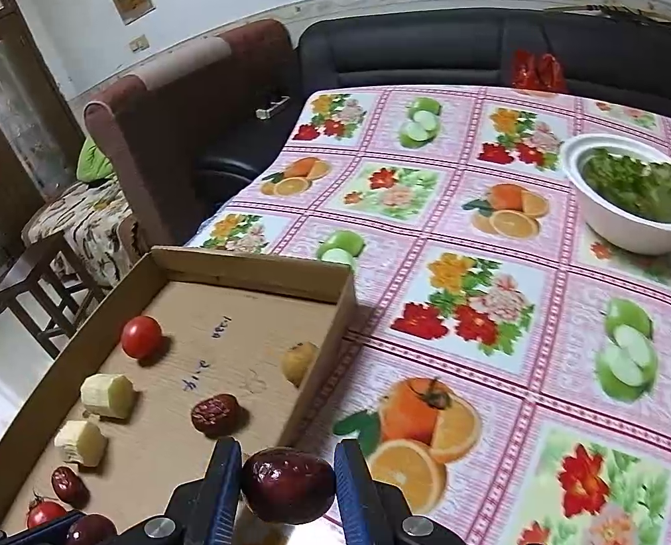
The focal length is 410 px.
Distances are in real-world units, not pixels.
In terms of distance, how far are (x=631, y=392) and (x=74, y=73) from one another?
3.503 metres

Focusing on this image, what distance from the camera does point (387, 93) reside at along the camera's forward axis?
0.511m

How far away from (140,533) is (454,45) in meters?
1.523

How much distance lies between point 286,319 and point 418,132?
295mm

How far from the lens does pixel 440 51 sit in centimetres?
126.5

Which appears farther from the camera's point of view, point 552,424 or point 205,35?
point 205,35

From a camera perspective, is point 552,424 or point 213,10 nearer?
point 552,424

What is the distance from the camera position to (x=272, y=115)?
1.532 meters

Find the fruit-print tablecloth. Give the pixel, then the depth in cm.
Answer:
(573, 420), 20.2 cm

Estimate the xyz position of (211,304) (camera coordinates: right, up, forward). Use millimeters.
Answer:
(-105, -26, 336)

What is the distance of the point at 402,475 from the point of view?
0.202 meters

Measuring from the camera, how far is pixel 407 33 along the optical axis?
130.8 cm

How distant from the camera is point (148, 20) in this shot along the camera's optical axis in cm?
190.3

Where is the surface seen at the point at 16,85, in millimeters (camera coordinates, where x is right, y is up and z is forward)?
(-2252, 1558, 2128)

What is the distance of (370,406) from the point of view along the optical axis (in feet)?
0.788

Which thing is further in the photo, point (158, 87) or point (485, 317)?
point (158, 87)

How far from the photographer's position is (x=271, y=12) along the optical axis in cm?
166.5

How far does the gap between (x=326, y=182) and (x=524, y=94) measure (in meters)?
0.281
